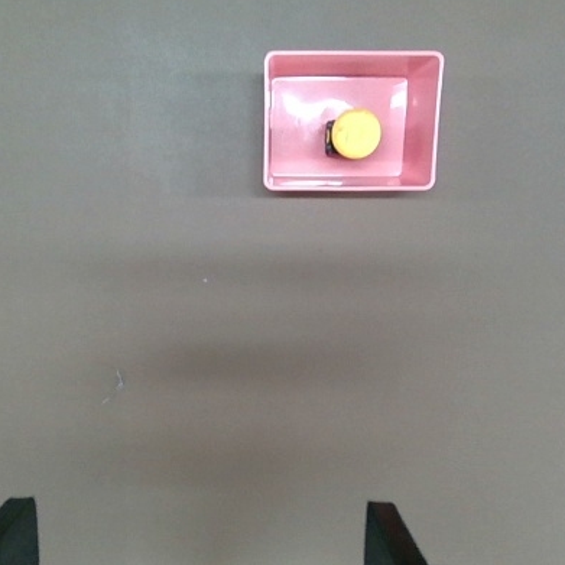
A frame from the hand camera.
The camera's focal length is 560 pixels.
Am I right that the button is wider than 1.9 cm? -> yes
